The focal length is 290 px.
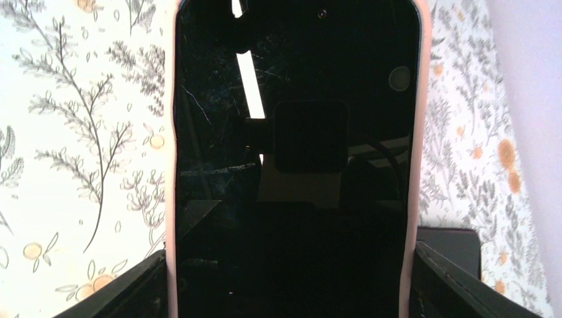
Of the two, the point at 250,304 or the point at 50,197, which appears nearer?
the point at 250,304

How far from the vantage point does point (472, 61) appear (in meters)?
0.363

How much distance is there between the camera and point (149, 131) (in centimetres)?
18.7

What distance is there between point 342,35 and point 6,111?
0.185m

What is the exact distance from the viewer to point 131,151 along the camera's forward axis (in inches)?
7.16

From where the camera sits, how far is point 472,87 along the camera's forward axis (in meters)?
0.360

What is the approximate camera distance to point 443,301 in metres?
0.069

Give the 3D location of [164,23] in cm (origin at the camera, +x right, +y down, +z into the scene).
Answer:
(-8.2, -9.7, 19.8)

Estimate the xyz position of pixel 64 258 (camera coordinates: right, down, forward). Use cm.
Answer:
(-12.5, 5.6, 16.2)

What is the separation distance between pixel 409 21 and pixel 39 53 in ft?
0.651

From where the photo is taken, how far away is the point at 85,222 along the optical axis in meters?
0.168

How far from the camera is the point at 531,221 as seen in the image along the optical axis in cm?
39.6

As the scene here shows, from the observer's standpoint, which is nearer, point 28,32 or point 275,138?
point 275,138

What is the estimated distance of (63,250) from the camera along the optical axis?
0.162 m

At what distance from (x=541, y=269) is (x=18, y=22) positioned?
2.008 ft

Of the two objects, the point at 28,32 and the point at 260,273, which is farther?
the point at 28,32

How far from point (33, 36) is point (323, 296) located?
0.209 metres
